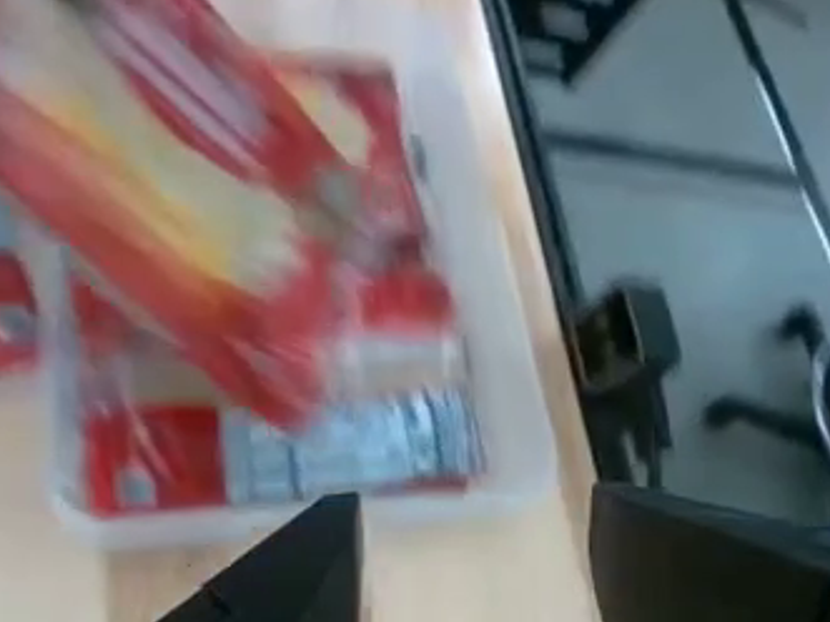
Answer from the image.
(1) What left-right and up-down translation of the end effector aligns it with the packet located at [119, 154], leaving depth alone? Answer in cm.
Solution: 8.7 centimeters left / 3.9 centimeters up
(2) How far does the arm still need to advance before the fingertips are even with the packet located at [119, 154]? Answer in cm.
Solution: 13.3 centimeters
